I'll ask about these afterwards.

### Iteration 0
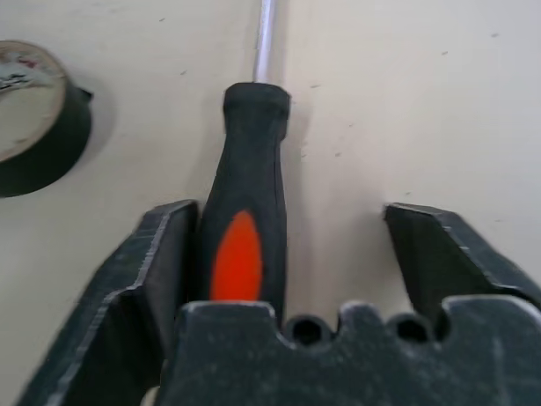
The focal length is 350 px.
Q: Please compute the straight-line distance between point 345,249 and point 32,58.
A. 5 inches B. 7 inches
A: A
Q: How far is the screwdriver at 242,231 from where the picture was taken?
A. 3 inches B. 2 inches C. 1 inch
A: A
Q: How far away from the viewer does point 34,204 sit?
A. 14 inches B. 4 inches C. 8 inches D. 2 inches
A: B

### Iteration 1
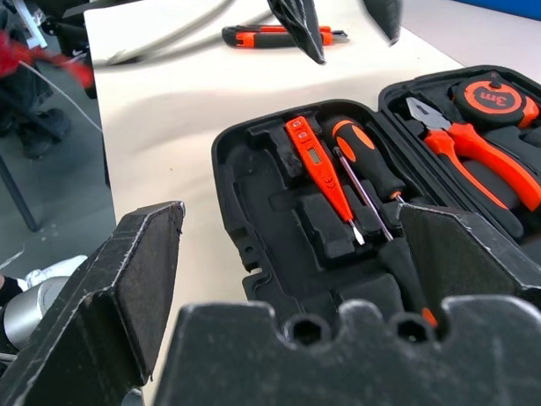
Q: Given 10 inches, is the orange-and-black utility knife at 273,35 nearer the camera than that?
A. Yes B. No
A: B

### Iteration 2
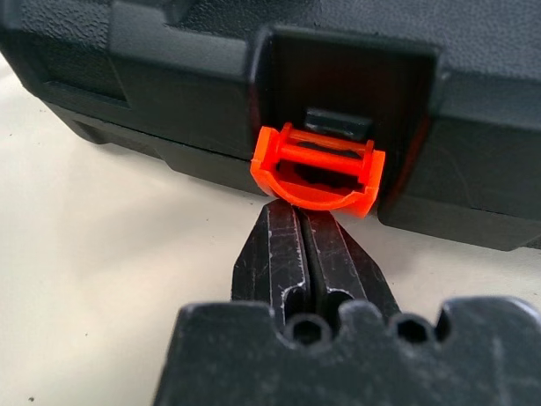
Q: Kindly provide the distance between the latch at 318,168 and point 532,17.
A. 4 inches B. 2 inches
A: B
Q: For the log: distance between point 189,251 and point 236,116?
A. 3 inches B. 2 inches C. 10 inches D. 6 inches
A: B
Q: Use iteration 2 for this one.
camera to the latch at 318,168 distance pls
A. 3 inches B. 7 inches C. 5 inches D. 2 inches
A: A
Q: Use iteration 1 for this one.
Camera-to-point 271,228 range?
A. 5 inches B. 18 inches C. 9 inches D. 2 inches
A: C
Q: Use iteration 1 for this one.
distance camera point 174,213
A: 4 inches
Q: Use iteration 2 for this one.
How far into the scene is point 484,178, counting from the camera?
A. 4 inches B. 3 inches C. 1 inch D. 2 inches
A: B
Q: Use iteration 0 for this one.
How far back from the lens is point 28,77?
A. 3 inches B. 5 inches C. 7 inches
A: B
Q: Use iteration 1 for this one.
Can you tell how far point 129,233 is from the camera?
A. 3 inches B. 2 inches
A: A
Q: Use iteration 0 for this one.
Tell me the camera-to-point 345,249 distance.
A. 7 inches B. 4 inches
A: B
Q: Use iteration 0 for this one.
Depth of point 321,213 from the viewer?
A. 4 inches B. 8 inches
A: A
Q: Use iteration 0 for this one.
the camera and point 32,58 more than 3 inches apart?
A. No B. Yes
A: B
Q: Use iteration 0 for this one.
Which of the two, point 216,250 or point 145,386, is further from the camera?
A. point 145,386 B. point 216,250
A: B
